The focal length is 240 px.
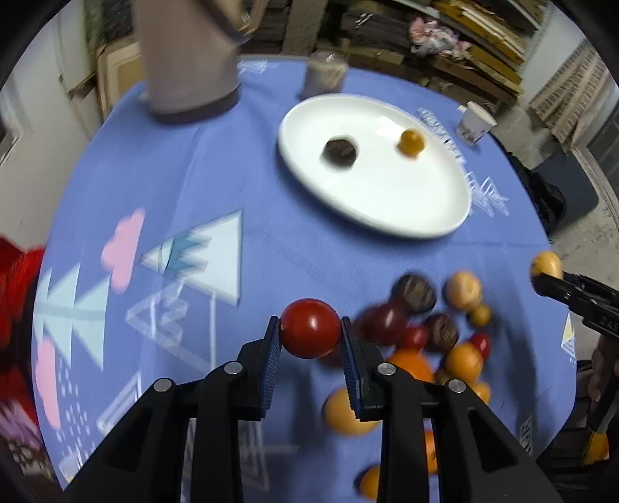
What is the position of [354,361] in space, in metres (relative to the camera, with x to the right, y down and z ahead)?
(0.016, 0.035, 0.079)

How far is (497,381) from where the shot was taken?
0.192 m

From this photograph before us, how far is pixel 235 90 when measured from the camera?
11.30 inches

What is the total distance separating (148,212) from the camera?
0.209 metres

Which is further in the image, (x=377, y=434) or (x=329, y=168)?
(x=329, y=168)

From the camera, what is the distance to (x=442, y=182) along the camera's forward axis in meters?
0.285

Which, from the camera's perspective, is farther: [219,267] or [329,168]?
[329,168]

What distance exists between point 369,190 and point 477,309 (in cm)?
18.0

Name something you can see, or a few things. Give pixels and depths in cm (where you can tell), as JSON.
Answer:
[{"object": "small yellow fruit", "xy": [411, 142], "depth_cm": 27.6}, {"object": "beige jug", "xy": [189, 58]}, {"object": "dark fruit", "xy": [340, 151], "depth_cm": 24.3}, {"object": "white oval plate", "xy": [387, 209], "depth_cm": 24.9}, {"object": "jar", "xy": [324, 75], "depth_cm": 27.2}, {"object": "red tomato", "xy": [309, 328], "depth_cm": 10.9}]

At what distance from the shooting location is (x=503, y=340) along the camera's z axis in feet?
0.705

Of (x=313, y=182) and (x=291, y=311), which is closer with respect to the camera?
(x=291, y=311)

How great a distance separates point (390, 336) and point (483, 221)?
0.860ft

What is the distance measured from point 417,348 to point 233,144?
0.305m

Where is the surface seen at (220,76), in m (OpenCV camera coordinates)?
(-0.126, -0.260, 0.238)

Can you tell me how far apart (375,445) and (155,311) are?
8.83 inches

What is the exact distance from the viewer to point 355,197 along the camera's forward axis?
0.811ft

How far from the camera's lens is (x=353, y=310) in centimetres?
20.4

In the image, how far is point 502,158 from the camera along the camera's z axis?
40.8 centimetres
